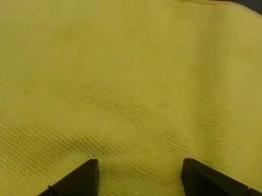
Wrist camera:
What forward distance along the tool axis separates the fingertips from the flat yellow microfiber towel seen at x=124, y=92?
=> 3.4 centimetres
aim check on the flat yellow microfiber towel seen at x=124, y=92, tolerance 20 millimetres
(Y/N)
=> N
